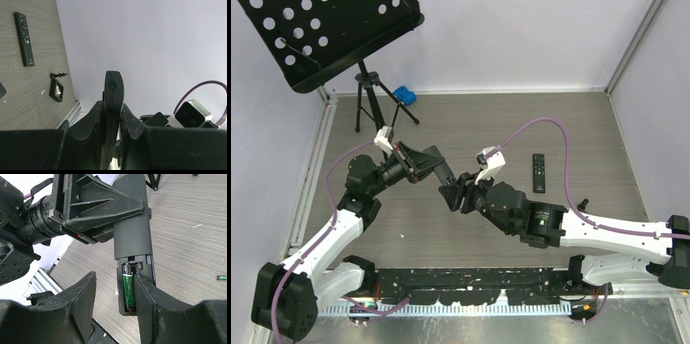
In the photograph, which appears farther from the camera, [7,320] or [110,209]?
[110,209]

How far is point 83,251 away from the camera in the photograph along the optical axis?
1.959 ft

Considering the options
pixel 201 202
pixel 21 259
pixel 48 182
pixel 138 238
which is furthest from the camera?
pixel 201 202

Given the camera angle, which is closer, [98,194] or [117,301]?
[98,194]

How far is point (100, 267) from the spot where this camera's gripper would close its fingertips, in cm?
37.2

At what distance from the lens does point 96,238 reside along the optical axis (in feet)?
0.65

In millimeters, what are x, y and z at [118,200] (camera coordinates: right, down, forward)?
(5, -61, 159)

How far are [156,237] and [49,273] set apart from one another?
0.47 m

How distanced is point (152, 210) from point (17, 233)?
1.342 feet

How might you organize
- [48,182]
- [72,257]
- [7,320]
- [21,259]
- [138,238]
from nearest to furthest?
1. [7,320]
2. [138,238]
3. [48,182]
4. [21,259]
5. [72,257]

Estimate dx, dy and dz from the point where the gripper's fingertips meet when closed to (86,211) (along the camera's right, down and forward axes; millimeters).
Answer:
(-32, -71, 26)

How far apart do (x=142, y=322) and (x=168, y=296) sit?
0.03 m

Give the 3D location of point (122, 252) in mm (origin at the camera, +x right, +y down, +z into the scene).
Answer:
(9, -6, 148)

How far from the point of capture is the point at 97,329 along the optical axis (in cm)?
42.8

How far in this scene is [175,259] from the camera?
40.2cm

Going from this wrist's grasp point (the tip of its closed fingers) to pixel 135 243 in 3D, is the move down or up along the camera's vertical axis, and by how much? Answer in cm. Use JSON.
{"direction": "up", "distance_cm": 3.2}

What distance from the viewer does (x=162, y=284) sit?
0.39 metres

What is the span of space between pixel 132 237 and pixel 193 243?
314 mm

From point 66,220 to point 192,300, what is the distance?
320 mm

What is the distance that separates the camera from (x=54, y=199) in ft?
0.58

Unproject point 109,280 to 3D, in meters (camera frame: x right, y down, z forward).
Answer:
(-0.012, 0.067, 0.479)

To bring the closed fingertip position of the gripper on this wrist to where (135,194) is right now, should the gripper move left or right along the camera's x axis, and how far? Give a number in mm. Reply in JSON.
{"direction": "right", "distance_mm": 22}

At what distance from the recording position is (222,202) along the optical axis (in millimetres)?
401

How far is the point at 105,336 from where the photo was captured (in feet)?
1.34

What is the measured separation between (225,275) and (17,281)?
2.381 feet

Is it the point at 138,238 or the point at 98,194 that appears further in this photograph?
the point at 98,194

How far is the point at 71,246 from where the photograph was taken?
0.65m
